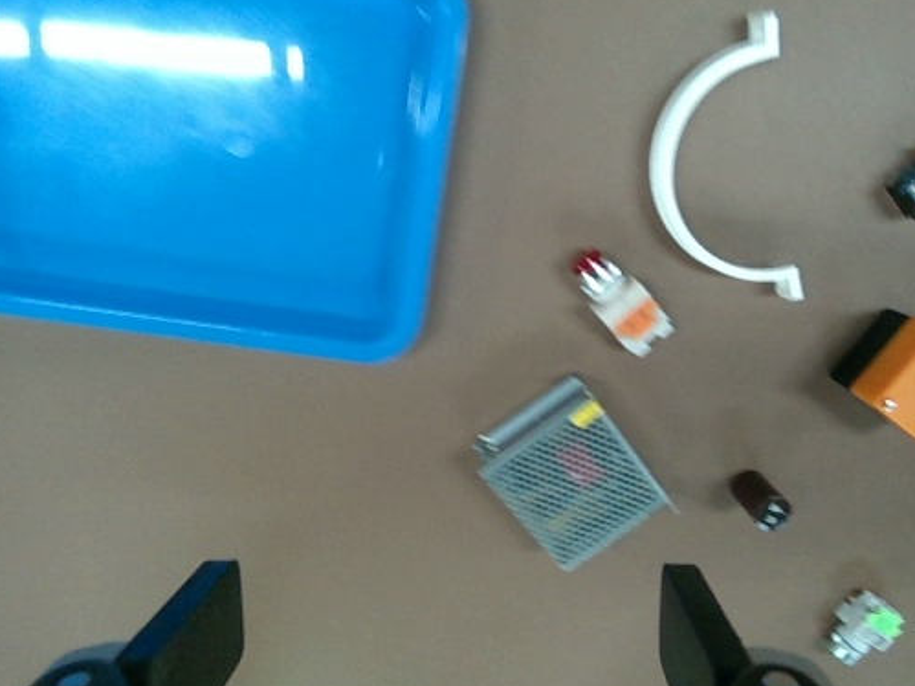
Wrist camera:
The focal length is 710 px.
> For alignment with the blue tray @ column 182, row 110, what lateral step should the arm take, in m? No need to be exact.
Left by 0.20 m.
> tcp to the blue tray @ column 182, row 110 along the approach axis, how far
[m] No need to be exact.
Approx. 0.32 m.
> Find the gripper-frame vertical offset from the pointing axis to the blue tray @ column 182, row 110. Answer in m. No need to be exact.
Up by 0.18 m.
